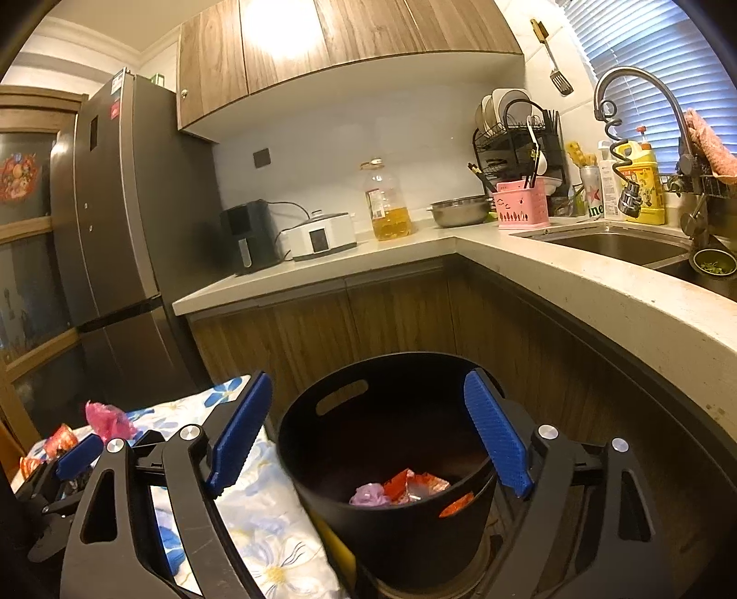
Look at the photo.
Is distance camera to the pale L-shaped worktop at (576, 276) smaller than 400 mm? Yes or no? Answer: yes
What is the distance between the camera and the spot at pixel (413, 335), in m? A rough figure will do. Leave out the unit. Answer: 0.87
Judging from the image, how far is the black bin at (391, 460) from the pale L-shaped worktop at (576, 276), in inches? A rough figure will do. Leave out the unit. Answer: 14
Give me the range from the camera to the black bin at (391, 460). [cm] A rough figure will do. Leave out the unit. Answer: 39
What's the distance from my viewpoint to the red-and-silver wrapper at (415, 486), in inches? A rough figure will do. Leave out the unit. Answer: 14
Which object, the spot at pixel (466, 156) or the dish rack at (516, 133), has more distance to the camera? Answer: spot at pixel (466, 156)
